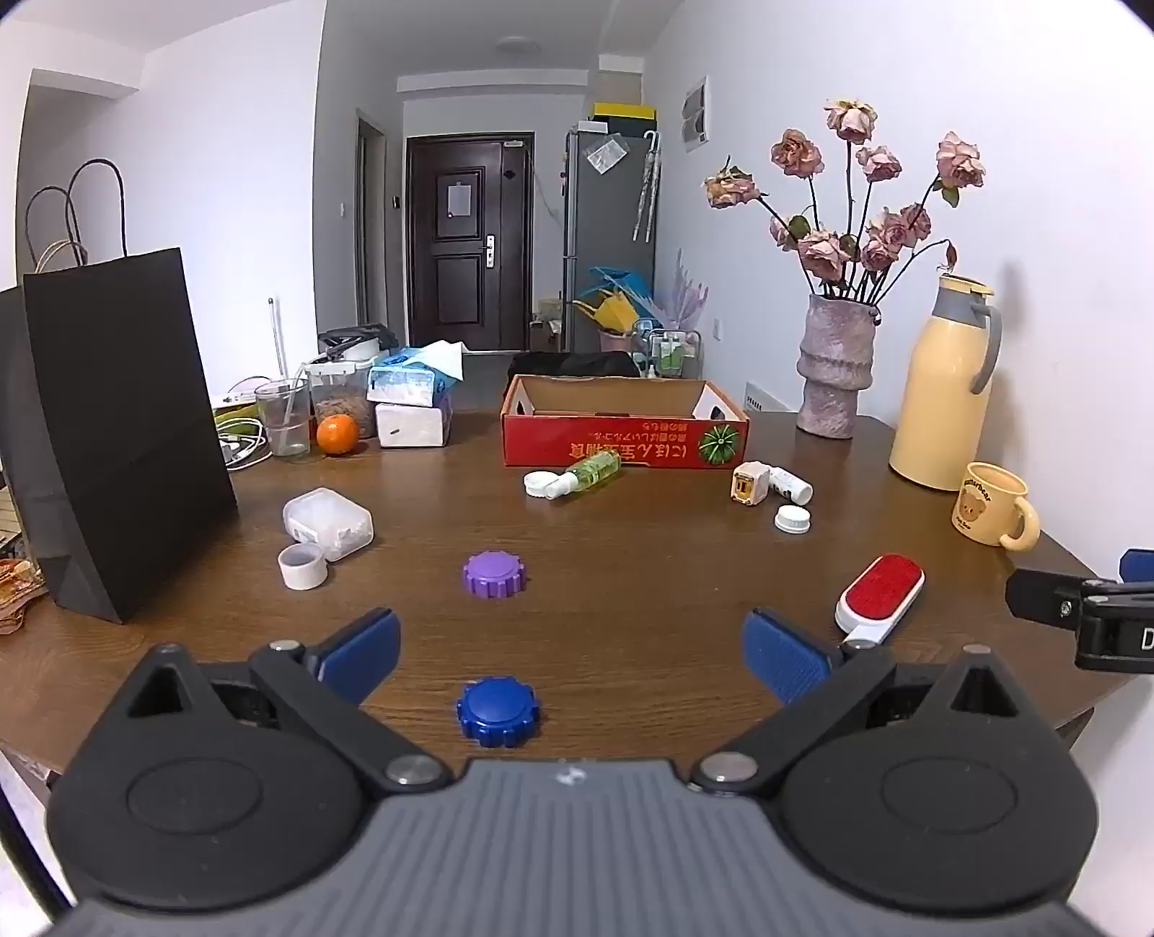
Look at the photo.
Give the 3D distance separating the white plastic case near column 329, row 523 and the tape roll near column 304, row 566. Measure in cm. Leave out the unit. 6.4
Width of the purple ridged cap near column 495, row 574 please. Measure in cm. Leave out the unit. 5.6
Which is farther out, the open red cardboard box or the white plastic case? open red cardboard box
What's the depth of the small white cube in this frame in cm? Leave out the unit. 62.4
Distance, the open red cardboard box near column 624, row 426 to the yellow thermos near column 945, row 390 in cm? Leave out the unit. 47.9
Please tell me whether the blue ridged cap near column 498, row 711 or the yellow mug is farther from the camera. yellow mug
